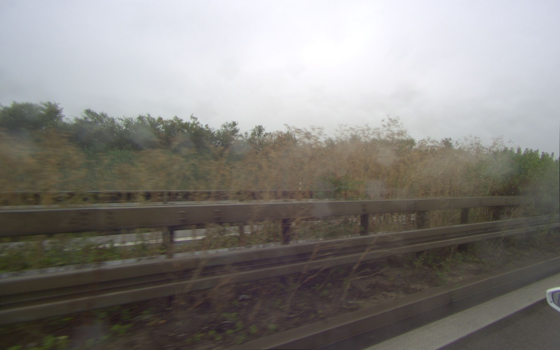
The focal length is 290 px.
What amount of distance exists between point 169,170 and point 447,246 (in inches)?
201

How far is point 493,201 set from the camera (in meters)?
5.88

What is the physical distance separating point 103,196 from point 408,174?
14.0 ft

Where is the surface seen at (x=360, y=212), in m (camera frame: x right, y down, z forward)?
(1.07, 0.46, 3.92)

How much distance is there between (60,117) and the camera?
976 inches

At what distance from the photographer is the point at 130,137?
25.9 metres

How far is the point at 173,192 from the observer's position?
307cm

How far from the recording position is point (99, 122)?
24549mm

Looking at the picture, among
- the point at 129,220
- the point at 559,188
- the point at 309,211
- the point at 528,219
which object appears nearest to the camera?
the point at 129,220

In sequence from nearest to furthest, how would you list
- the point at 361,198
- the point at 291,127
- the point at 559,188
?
the point at 291,127 < the point at 361,198 < the point at 559,188

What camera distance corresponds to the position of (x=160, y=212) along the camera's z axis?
259cm

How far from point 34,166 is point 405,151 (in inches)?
208

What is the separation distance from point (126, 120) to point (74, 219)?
87.8 ft

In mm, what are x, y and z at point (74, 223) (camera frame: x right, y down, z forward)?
(-1649, 356, 2278)

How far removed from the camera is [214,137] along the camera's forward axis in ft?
101

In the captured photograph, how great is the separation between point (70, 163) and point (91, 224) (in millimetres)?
543

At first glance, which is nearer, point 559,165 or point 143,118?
point 559,165

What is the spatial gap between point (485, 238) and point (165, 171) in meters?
6.28

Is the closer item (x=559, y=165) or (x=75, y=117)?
(x=559, y=165)

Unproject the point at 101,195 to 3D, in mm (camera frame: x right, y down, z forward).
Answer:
(-1749, 174, 2782)

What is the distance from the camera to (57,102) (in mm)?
24562

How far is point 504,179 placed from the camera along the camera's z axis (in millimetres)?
6189

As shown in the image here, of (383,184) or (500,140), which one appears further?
(500,140)
